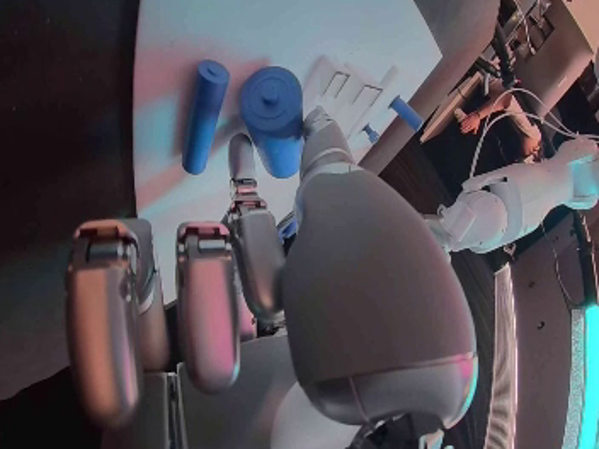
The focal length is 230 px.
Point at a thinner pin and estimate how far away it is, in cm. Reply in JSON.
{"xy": [201, 114], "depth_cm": 9.1}
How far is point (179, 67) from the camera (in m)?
0.082
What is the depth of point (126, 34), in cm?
6.1
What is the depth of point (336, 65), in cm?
13.5
